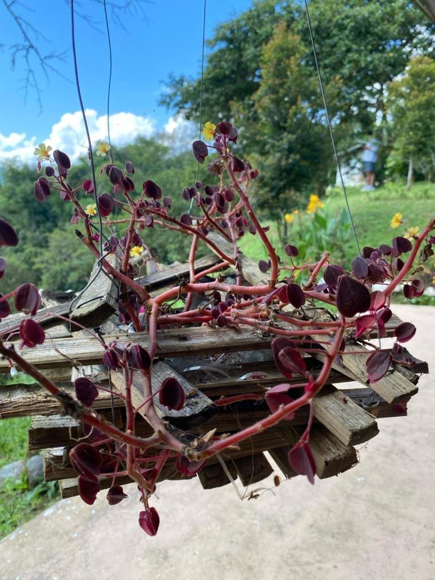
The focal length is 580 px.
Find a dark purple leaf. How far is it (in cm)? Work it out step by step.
Position in the image: (303, 460)
Edge pixels: (295, 443), (313, 484)
Size in pixels = sqrt((313 - 295)**2 + (484 - 443)**2) = 45 px
Real size ~ 2.8 cm
Depth = focal length * real size / size in pixels = 580 * 2.8 / 45 = 36.1 cm
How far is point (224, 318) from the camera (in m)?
0.602
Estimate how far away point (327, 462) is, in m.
0.551
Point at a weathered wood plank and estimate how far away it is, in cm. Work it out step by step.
Position in the image: (175, 417)
Edge pixels: (112, 372), (211, 416)
Size in pixels = sqrt((211 - 112)**2 + (416 - 372)**2) = 108 px
Real size ~ 9.0 cm
Depth = focal length * real size / size in pixels = 580 * 9.0 / 108 = 48.3 cm
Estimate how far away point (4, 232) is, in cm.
37.8
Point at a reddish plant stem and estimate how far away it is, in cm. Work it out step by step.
Position in the image: (281, 410)
Edge pixels: (195, 459), (344, 328)
Size in pixels = sqrt((344 - 195)**2 + (459 - 328)**2) = 198 px
Real size ~ 12.6 cm
Depth = focal length * real size / size in pixels = 580 * 12.6 / 198 = 36.9 cm
